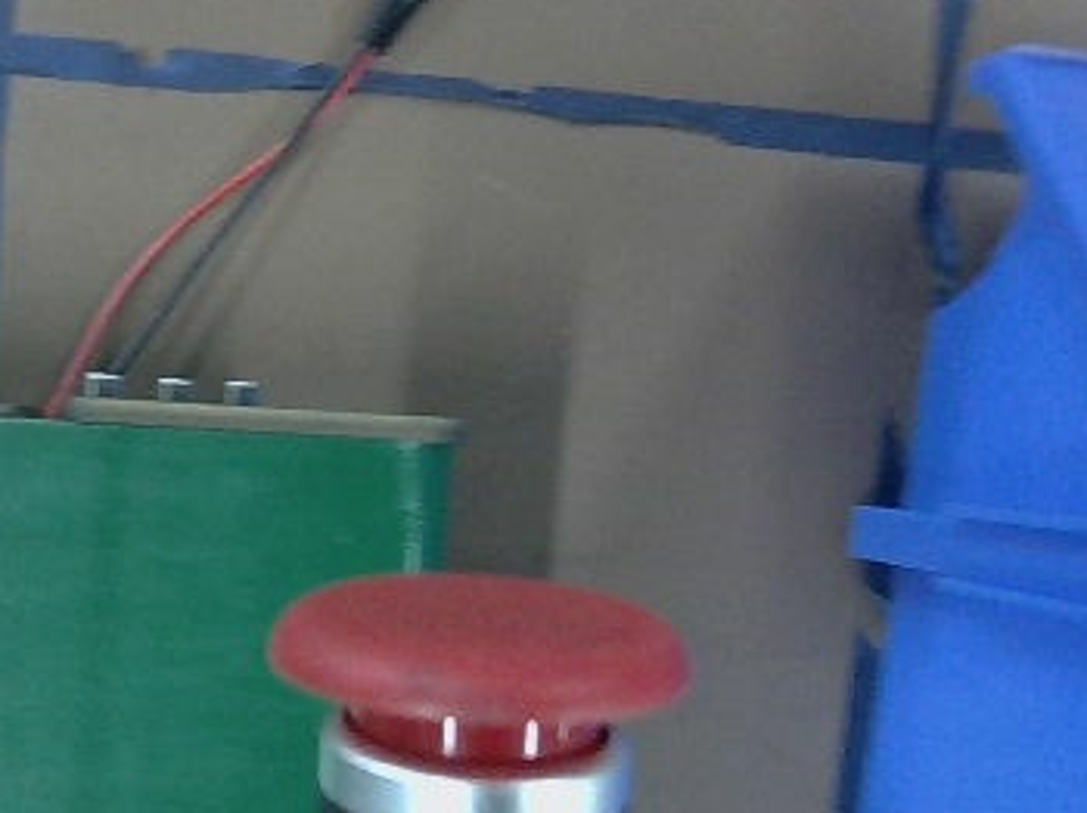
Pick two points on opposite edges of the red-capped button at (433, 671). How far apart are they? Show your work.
Real size ≈ 4.1 cm
Opposite edges: (277, 671), (687, 671)
Size in the image = 687 − 277 = 410 px
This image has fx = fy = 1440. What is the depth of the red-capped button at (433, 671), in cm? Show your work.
Depth = focal length × real size ÷ size in the image = 1440 × 4.1 ÷ 410 = 14.4 cm
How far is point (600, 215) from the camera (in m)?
0.37
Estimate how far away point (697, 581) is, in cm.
38.3
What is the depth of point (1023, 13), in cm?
37.1
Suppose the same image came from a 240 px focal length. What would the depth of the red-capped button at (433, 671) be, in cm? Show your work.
Depth = focal length × real size ÷ size in the image = 240 × 4.1 ÷ 410 = 2.4 cm
